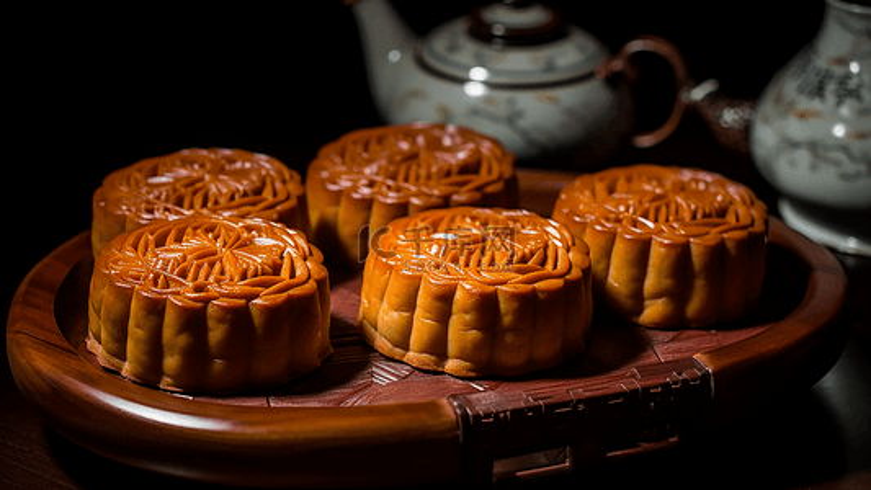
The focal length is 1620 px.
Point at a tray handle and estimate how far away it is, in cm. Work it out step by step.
Position in the image: (579, 417)
Edges: (461, 443), (710, 387)
Size in the image = sqrt((710 - 461)^2 + (443 - 387)^2) = 255 px
True size ≈ 7.8 cm
Depth = focal length * true size / size in the image = 1620 * 7.8 / 255 = 49.6 cm
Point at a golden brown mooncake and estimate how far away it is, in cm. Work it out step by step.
Position in the image: (211, 304)
Edges: (90, 304), (329, 304)
Size in the image = 329 - 90 = 239 px
True size ≈ 7.6 cm
Depth = focal length * true size / size in the image = 1620 * 7.6 / 239 = 51.5 cm
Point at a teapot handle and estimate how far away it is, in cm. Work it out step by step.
Position in the image: (678, 80)
Edges: (638, 38), (667, 136)
Size in the image = sqrt((667 - 638)^2 + (136 - 38)^2) = 102 px
True size ≈ 4.5 cm
Depth = focal length * true size / size in the image = 1620 * 4.5 / 102 = 71.5 cm
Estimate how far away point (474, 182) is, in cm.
60.3
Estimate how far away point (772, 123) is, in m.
0.67
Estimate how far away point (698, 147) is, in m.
0.80
